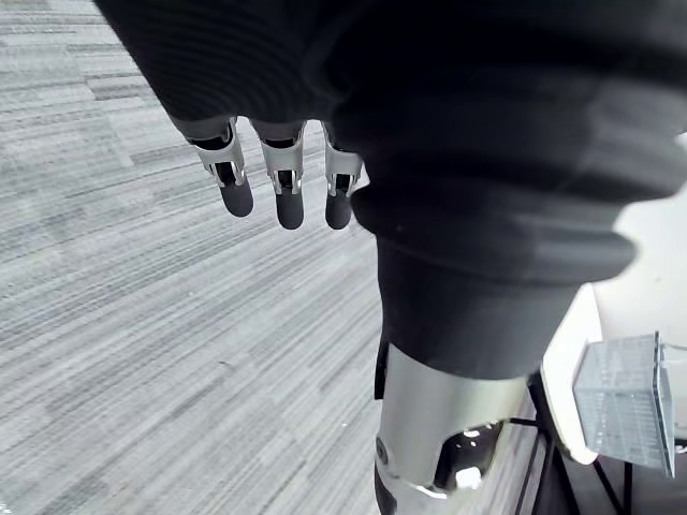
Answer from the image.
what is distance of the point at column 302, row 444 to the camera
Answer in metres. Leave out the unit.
0.766
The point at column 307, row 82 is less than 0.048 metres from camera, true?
no
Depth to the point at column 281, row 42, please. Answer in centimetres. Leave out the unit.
6.0
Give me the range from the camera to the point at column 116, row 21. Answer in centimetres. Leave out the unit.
6.3
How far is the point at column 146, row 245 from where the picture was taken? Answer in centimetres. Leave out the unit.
59.4
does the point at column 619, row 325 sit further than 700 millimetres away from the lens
yes
